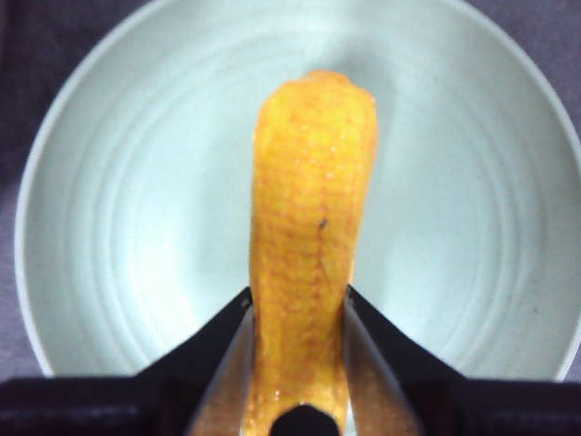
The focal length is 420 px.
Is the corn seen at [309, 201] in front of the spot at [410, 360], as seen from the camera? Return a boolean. false
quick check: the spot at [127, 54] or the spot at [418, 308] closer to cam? the spot at [127, 54]
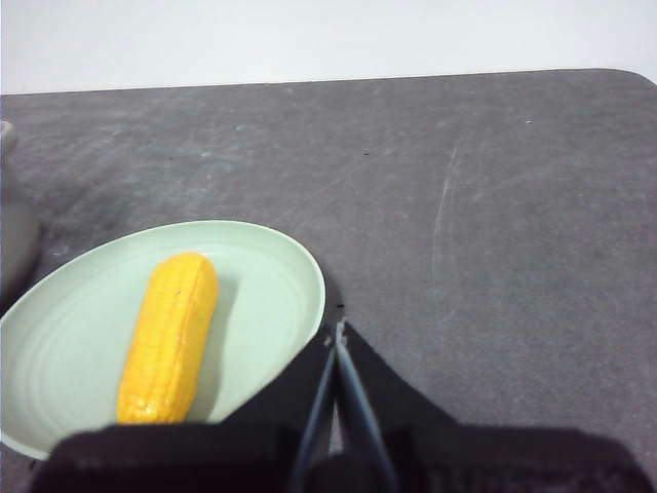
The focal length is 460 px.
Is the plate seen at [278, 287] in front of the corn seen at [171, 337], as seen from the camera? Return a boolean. false
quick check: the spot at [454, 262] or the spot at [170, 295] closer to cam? the spot at [170, 295]
